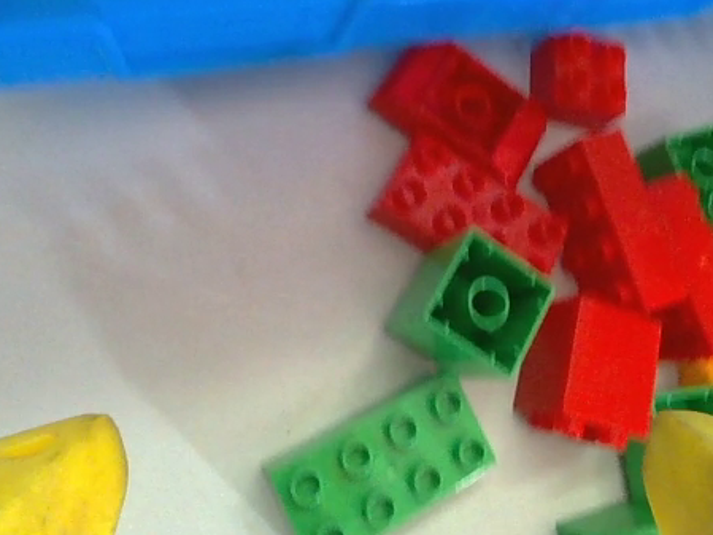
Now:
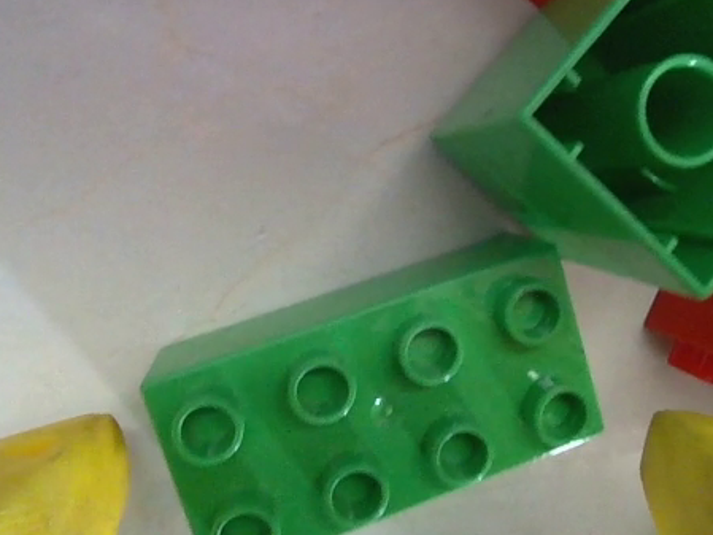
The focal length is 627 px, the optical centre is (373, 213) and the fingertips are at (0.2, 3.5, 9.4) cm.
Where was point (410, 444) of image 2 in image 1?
[403, 482]
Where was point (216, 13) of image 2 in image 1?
[268, 284]
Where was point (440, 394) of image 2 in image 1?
[413, 452]
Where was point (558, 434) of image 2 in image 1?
[471, 463]
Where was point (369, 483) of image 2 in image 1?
[386, 506]
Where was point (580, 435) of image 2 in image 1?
[482, 462]
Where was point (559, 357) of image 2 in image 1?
[465, 425]
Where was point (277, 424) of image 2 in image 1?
[338, 479]
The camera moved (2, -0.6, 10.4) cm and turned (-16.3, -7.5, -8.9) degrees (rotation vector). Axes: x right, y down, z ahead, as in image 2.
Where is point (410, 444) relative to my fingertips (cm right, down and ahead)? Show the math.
In image 1: (403, 482)
Lens distortion: small
With the camera's turn undone = (403, 482) rotated by (16.3, 7.5, 8.9) degrees = (455, 299)
Shift in y = 299 - 444 = -145 px
Pixels from centre = 299 - 213 = 86 px
Depth = (focal length × move down - pixels from centre × move ahead) / shift = (627 × (-0.6) - 86 × 10.4) / (-145) = (-376.2 - 894.4) / (-145) = -1270.6 / (-145) = 8.8 cm
Right of the camera = (x - centre x) × depth / focal length = (410 - 373) × 8.8 / 627 = 0.5 cm
Down from the camera = (y - centre y) × depth / focal length = (444 - 213) × 8.8 / 627 = 3.2 cm
From the fingertips = (right, down, depth) - fingertips = (0.5, 3.2, 8.8) - (0.2, 3.5, 9.4) = (0.3, -0.3, -0.6) cm
Between the fingers? yes
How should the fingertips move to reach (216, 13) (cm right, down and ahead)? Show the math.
In image 1: (268, 284)
Lens distortion: small
With the camera's turn undone = (268, 284) rotated by (16.3, 7.5, 8.9) degrees = (355, 94)
Shift in x = 355 - 216 = 139 px
Pixels from centre = 355 - 373 = -18 px
Depth = (focal length × move right - pixels from centre × move ahead) / shift = (627 × 2 - (-18) × 10.4) / 139 = (1254 - (-187.2)) / 139 = 1441.2 / 139 = 10.4 cm
Right of the camera = (x - centre x) × depth / focal length = (216 - 373) × 10.4 / 627 = -2.6 cm
Down from the camera = (y - centre y) × depth / focal length = (13 - 213) × 10.4 / 627 = -3.3 cm
From the fingertips = (right, down, depth) - fingertips = (-2.6, -3.3, 10.4) - (0.2, 3.5, 9.4) = (-2.8, -6.8, 1.0) cm
Between the fingers? no
